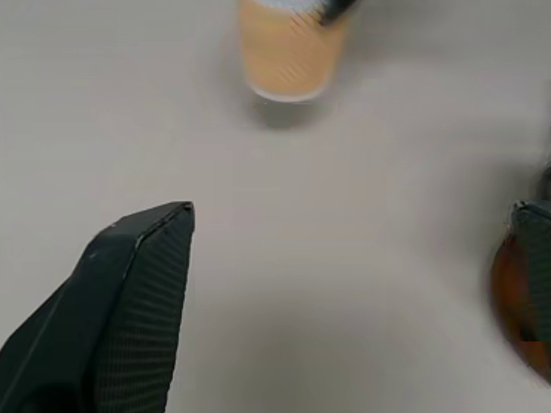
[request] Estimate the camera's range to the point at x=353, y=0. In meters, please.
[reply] 0.293 m
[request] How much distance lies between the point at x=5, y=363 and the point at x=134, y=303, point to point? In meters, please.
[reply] 0.016 m
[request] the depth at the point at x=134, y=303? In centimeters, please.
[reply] 7.4 cm
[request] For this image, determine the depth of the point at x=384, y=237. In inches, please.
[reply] 12.9 in
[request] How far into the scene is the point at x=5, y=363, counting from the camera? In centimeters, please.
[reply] 6.4 cm
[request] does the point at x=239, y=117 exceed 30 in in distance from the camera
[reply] no
